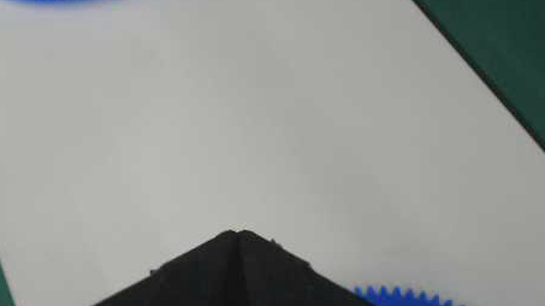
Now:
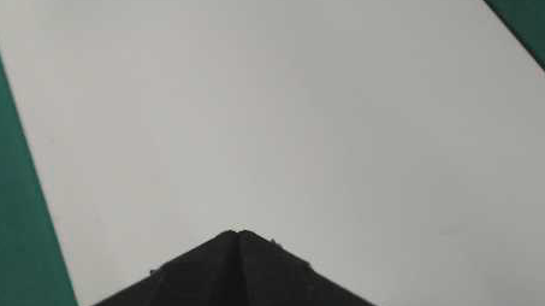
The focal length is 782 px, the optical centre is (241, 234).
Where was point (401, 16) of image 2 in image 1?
[342, 33]
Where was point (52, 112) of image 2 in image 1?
out of view
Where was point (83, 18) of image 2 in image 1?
[24, 46]
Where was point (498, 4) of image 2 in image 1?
[438, 16]
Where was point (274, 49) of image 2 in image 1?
[218, 72]
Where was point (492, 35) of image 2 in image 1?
[433, 50]
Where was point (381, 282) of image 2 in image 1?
hidden
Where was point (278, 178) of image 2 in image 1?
[227, 205]
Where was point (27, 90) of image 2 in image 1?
out of view
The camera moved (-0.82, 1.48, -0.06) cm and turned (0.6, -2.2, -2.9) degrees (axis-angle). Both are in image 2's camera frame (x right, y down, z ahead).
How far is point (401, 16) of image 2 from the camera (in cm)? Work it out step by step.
In image 1: (342, 33)
Lens distortion: small
Corrected for the turn = (342, 33) rotated by (-0.6, 2.2, 2.9) degrees = (382, 47)
Parallax in y = 47 − 16 = 31 px
Pixels from centre = 47 − 234 = -187 px
Depth = (focal length × move down − pixels from centre × move ahead) / parallax = (782 × 1.48 − (-187) × (-0.06)) / 31 = (1157.36 − 11.22) / 31 = 1146.14 / 31 = 37.0 cm
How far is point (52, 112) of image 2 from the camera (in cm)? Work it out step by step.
In image 1: out of view, so can't triangulate
Depth ≈ 37.1 cm
